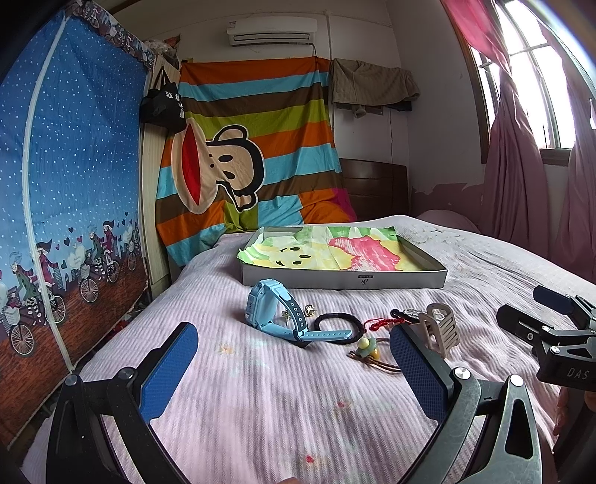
Can you tell how far point (400,396) is from the camera in mm? A rough figure will do. approx. 146 mm
Would you say point (104,248) is behind point (139,181), depth-wise, from the camera's view? (Y/N) N
What distance is point (134,123) from the camera at in mm? A rough figure will do. approx. 804 mm
camera distance: point (346,283) less than point (173,174)? (Y/N) Y
Please tell me the depth of point (111,285) as seen from the camera. Use mm. A rough figure will do. approx. 728 mm
